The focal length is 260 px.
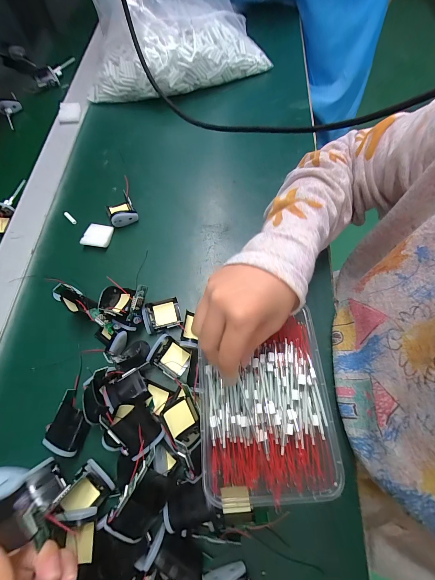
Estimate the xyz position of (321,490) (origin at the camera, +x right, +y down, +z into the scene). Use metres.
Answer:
(0.082, 0.157, 0.202)

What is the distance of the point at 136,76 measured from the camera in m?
0.421

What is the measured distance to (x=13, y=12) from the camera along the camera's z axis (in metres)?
0.783

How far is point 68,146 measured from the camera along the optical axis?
1.438 ft

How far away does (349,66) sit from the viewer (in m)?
0.706

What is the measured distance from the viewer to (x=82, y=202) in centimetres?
37.6

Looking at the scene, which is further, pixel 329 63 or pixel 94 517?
pixel 329 63

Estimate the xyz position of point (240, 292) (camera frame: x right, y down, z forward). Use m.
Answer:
(0.017, 0.002, 0.189)

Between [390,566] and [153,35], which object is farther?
[153,35]

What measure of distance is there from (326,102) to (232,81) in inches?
16.30

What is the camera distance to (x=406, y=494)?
0.638ft

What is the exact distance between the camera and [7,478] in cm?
15.7

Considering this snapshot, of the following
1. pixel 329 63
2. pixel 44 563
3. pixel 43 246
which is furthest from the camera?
pixel 329 63

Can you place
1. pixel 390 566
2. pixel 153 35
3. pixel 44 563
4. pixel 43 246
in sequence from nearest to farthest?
1. pixel 44 563
2. pixel 390 566
3. pixel 43 246
4. pixel 153 35

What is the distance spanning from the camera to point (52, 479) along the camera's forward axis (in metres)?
0.241

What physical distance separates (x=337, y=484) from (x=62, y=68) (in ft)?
2.453

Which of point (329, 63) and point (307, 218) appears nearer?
point (307, 218)

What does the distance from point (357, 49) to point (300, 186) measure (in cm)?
74.3

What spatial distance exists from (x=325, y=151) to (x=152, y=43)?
0.337 metres

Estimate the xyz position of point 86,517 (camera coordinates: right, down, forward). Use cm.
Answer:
(-10.6, 18.5, 20.8)

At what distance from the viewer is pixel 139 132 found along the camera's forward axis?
430mm

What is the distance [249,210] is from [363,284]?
18.6cm

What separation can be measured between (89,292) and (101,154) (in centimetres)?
23.9
